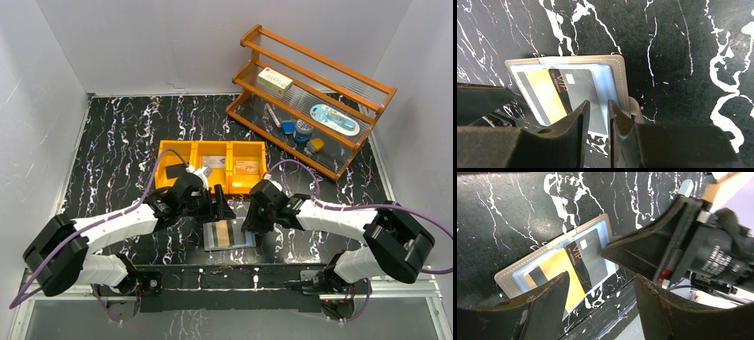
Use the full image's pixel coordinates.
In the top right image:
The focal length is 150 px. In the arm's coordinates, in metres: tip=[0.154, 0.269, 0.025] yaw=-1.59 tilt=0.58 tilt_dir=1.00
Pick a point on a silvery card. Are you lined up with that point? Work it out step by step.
Silvery card: pixel (581, 87)
Spot straight below the gripper: (601, 99)
Offset right in the image ≈ -0.022 m
Offset up in the image ≈ 0.008 m
Image right, in the arm's axes = (cos(yaw), sin(yaw)) = (cos(-1.59), sin(-1.59)) = (-0.019, -1.000)
Image up, in the arm's axes = (-sin(yaw), cos(yaw)) = (1.000, -0.019)
Move = offset right * image right + offset up * image up = -0.022 * (-0.019, -1.000) + 0.008 * (1.000, -0.019) = (0.008, 0.022) m
Goal = tip + move = (0.154, 0.269) + (0.008, 0.022) = (0.162, 0.291) m
Length of the move = sqrt(0.008^2 + 0.022^2) = 0.023 m
Lined up (within 0.02 m)? 0.023 >= 0.02, so no
